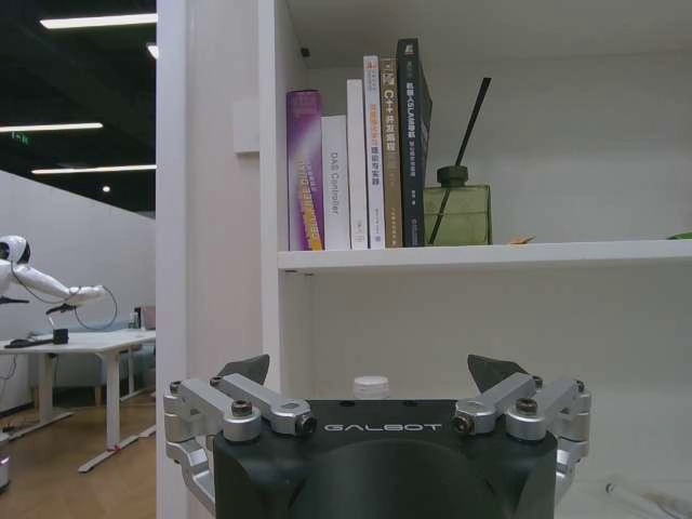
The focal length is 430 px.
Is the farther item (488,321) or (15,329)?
(15,329)

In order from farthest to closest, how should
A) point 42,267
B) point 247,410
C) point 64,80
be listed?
1. point 64,80
2. point 42,267
3. point 247,410

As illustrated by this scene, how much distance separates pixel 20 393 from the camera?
364.4cm

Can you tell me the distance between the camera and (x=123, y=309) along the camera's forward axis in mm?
4856

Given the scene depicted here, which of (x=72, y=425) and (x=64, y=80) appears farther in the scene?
(x=64, y=80)

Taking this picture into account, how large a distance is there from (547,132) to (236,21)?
0.558 m

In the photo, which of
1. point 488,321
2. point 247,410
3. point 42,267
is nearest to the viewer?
point 247,410

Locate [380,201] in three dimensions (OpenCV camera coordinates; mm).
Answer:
(40, -76, 501)

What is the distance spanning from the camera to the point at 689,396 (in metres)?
0.646

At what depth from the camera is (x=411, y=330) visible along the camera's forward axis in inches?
26.61

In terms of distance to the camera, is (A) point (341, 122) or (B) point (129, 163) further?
(B) point (129, 163)

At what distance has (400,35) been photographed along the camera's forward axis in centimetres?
61.4

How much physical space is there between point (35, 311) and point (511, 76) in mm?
4152

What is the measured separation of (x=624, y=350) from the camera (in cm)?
65.4

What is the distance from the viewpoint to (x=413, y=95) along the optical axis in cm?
50.5

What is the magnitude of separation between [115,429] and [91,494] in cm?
61.1

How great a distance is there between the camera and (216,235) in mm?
723

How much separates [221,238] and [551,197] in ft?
1.788

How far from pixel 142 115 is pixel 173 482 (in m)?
5.820

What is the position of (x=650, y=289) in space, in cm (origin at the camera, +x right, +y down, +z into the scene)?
(47.4, 3.6, 65.4)

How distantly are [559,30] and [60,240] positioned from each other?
4.743 meters

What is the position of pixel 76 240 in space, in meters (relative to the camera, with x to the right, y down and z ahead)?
(-2.773, -0.266, 4.365)

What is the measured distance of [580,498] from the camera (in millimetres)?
609
